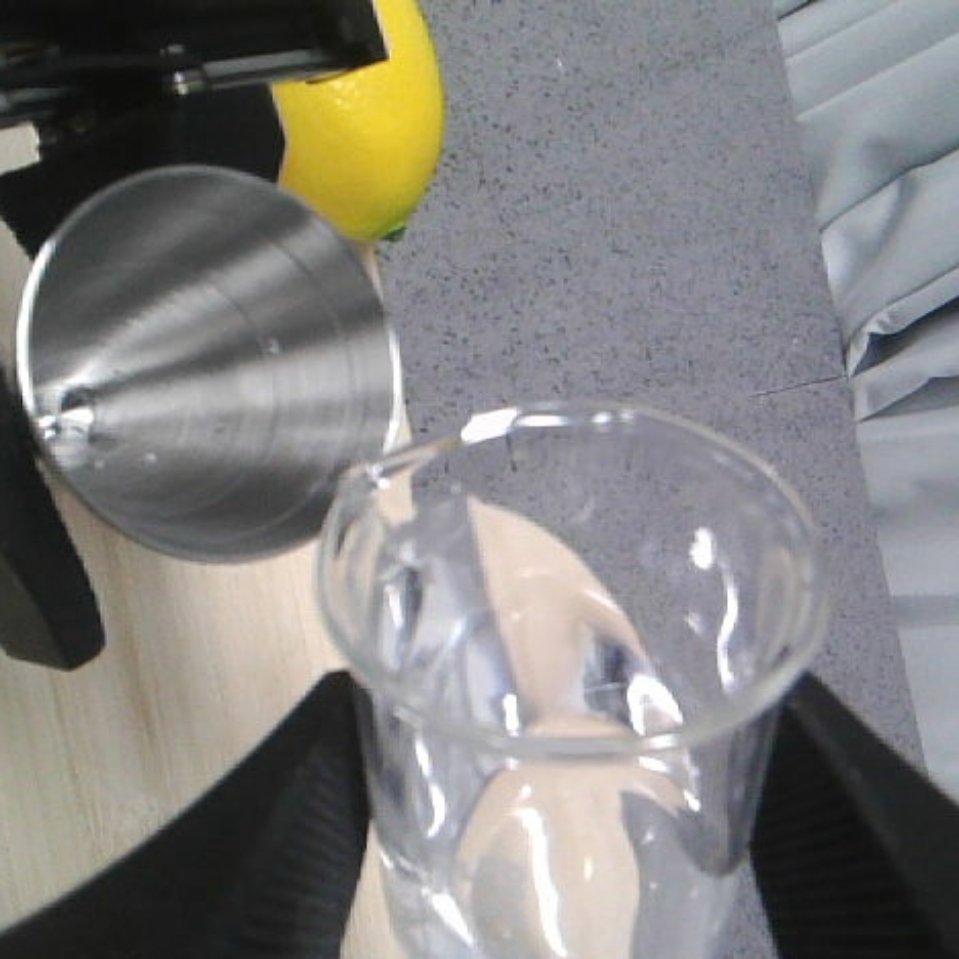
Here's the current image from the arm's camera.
the jigger real width:
44 millimetres
